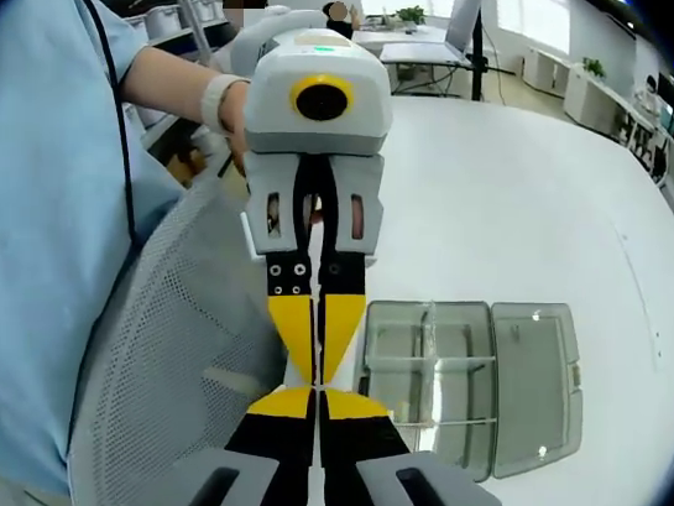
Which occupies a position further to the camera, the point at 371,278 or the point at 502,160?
the point at 502,160

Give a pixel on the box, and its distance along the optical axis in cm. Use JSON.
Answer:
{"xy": [470, 384], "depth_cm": 20.5}

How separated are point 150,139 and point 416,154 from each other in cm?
142.6

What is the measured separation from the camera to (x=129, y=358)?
150 millimetres

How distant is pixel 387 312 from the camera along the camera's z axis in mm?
230

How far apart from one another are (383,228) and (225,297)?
211 millimetres

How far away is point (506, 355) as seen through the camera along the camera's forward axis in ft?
0.63

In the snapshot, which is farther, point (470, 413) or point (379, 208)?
point (470, 413)

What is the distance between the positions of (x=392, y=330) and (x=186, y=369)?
0.689 ft

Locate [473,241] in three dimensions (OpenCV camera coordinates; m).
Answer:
(0.175, -0.017, 0.304)

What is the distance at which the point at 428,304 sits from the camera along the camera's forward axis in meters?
0.22

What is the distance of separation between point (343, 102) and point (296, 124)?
1.03 inches

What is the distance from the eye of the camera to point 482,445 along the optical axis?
0.15m

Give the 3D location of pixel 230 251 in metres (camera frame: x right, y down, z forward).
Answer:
(-0.109, -0.002, 0.255)

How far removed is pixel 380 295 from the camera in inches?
11.04

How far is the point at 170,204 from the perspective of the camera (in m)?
0.20

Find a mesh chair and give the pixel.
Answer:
[167,340]

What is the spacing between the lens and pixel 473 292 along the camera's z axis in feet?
0.87

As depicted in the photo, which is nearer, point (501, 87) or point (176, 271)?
point (176, 271)
